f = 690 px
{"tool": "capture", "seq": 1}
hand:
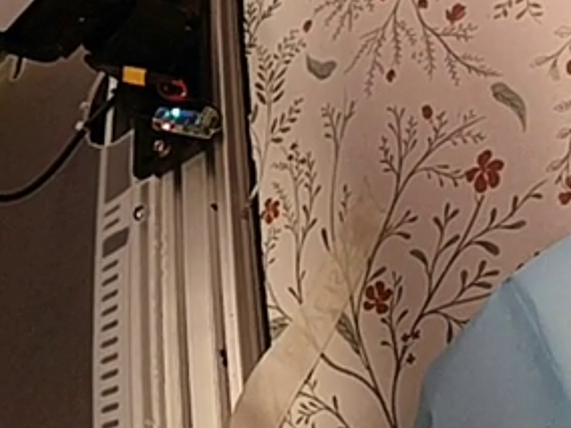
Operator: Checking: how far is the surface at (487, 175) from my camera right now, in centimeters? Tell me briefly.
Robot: Close to 30.5 cm.
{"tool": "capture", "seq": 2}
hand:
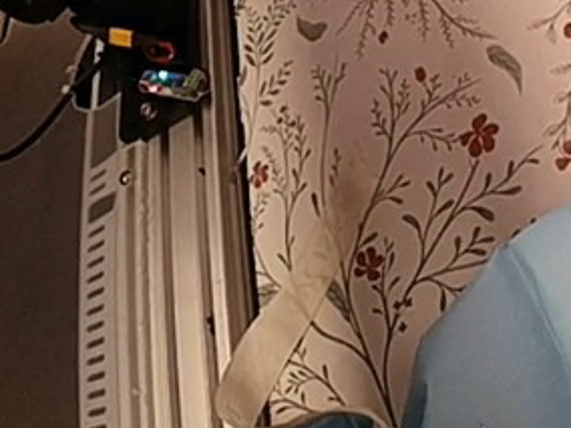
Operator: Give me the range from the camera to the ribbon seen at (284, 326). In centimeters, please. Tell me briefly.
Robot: Close to 32.8 cm.
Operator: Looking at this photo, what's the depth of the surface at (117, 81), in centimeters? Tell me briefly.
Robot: Depth: 48.9 cm.
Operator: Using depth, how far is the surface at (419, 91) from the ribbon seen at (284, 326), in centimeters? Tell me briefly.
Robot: It comes to 13.1 cm.
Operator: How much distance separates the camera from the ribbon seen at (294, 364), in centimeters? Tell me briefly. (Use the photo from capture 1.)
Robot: 33.4 cm.
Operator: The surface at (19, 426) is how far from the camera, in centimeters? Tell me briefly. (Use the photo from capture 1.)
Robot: Approximately 46.8 cm.
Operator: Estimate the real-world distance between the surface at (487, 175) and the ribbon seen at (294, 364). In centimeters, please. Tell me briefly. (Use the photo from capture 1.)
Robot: Around 13.0 cm.
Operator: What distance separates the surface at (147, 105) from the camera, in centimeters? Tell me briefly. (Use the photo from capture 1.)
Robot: 45.6 cm, roughly.
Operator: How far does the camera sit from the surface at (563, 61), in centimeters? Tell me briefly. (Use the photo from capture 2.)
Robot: I'd say 28.2 cm.
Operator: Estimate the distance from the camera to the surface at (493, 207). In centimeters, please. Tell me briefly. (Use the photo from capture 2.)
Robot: Depth: 28.4 cm.
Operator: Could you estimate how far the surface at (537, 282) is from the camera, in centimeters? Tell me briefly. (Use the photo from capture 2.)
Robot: Roughly 19.8 cm from the viewpoint.
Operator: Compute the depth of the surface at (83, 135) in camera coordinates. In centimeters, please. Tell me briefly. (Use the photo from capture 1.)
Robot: Somewhere near 54.6 cm.
